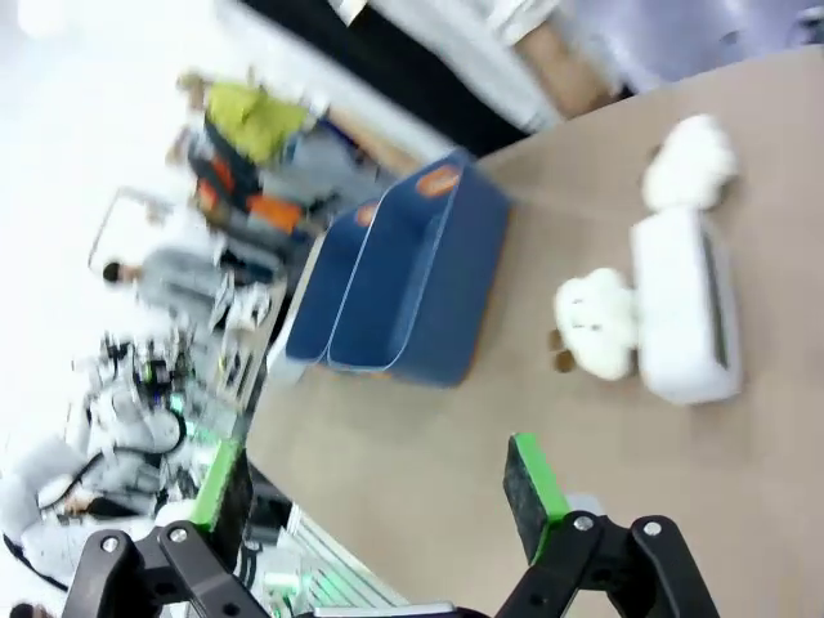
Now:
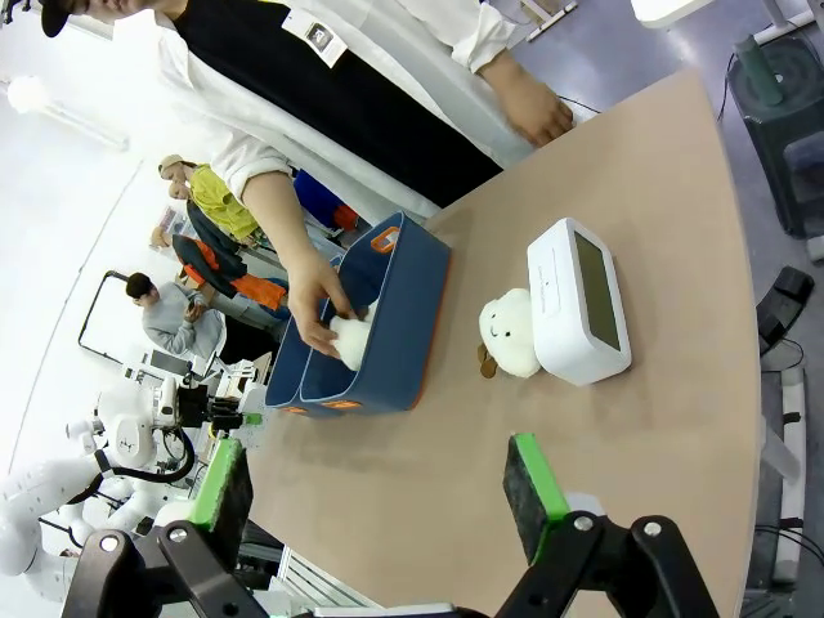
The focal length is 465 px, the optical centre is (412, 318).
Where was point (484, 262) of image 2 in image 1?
[554, 224]
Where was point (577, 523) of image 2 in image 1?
on the gripper
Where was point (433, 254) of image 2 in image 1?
[490, 206]
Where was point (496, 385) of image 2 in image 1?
[567, 381]
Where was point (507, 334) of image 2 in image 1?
[595, 327]
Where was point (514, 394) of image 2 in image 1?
[589, 395]
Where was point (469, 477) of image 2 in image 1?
hidden
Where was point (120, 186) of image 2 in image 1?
[134, 105]
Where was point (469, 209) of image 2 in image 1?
[536, 156]
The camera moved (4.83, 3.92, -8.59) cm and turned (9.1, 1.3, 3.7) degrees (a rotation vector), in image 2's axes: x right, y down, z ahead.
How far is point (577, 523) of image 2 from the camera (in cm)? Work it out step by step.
Same point in image 1: it moves with the camera, so can't triangulate
Depth by eye ≈ 9.1 cm
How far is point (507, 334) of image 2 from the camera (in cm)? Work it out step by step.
Same point in image 1: (595, 327)
Lens distortion: too large to triangulate
Depth by eye ≈ 43.4 cm
